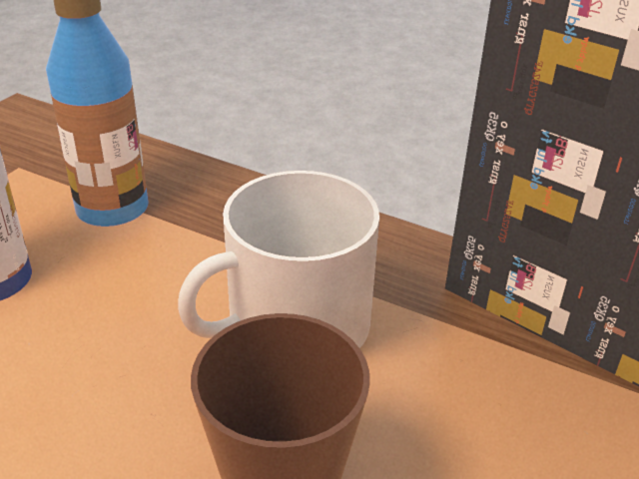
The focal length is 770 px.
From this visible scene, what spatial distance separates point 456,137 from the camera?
93.49 inches

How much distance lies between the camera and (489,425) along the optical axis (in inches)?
17.32

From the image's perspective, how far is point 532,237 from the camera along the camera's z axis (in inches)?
18.29

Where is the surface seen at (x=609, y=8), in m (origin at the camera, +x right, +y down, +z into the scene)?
(0.138, -0.110, 0.373)

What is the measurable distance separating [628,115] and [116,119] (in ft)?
1.085

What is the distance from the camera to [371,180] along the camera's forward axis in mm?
2172

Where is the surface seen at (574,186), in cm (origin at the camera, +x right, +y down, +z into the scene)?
(14.0, -2.9, 43.0)

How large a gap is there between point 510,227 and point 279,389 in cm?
17.5

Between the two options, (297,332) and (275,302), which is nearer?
(297,332)

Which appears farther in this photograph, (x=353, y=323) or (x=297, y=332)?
(x=353, y=323)

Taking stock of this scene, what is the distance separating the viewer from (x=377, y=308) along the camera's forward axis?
516 millimetres

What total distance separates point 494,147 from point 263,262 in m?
0.151

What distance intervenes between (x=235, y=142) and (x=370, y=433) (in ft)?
6.415

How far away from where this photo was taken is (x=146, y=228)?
58.2 cm

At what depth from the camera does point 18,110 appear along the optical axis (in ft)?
2.388

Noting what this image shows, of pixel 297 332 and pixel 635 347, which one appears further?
pixel 635 347

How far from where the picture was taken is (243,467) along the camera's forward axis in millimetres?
340

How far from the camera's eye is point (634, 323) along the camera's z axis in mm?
447

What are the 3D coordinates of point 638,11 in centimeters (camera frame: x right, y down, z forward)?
(14.9, -10.7, 36.6)

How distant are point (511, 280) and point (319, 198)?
5.22 inches

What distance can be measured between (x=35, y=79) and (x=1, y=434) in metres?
2.452
